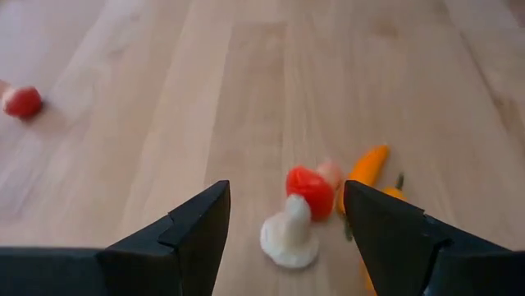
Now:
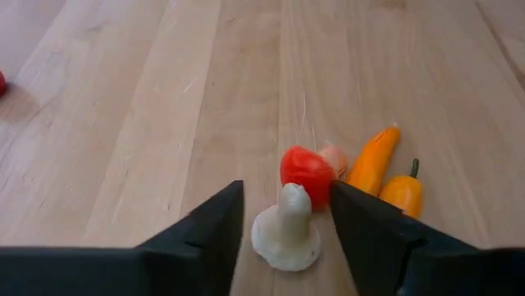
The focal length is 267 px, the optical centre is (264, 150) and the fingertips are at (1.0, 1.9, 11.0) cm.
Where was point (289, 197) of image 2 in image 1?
[292, 207]
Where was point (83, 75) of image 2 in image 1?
[108, 94]
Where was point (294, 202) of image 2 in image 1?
[296, 211]
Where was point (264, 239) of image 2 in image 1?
[271, 240]
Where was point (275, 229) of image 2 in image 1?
[280, 233]
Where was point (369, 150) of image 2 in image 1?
[361, 165]
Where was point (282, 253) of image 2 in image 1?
[285, 253]
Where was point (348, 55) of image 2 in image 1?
[344, 79]
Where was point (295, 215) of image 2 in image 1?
[297, 222]
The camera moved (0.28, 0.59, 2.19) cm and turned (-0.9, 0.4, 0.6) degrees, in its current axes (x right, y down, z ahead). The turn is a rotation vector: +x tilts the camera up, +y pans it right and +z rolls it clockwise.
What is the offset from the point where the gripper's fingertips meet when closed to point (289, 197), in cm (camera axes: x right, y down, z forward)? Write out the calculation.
Match in image 1: (292, 207)
Lens distortion: small
Without the rotation = (292, 207) rotated by (0.9, -0.4, -0.6) degrees = (291, 202)
Parallax in y = 202 - 197 = 5 px, too small to triangulate
Depth by eye ≈ 9.9 cm
Right of the camera = (x - centre x) · depth / focal length = (289 - 264) · 9.9 / 267 = 0.9 cm
Down from the camera = (y - centre y) · depth / focal length = (197 - 150) · 9.9 / 267 = 1.7 cm
From the fingertips = (right, down, depth) - fingertips = (0.9, 1.7, 9.9) - (1.0, 1.9, 11.0) = (-0.1, -0.2, -1.1) cm
If I closed now, would that point be between the fingertips? yes
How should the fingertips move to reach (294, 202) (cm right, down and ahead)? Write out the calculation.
Match in image 1: (296, 211)
Lens distortion: small
Without the rotation = (296, 211) rotated by (0.9, -0.4, -0.6) degrees = (295, 206)
Parallax in y = 206 - 202 = 4 px, too small to triangulate
Depth by eye ≈ 9.8 cm
Right of the camera = (x - centre x) · depth / focal length = (294 - 264) · 9.8 / 267 = 1.1 cm
Down from the camera = (y - centre y) · depth / focal length = (202 - 150) · 9.8 / 267 = 1.9 cm
From the fingertips = (right, down, depth) - fingertips = (1.1, 1.9, 9.8) - (1.0, 1.9, 11.0) = (0.1, 0.0, -1.2) cm
If I closed now, would that point be between the fingertips? yes
